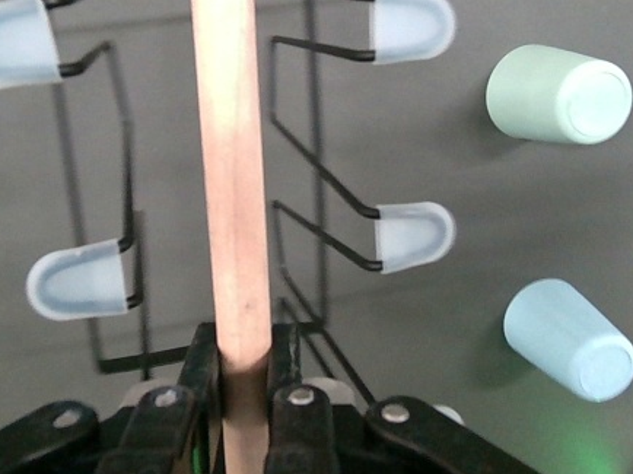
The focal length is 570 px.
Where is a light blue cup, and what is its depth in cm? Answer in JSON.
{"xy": [557, 330], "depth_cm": 44.6}
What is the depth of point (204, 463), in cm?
12.7
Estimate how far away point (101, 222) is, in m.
0.43
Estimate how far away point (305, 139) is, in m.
0.44
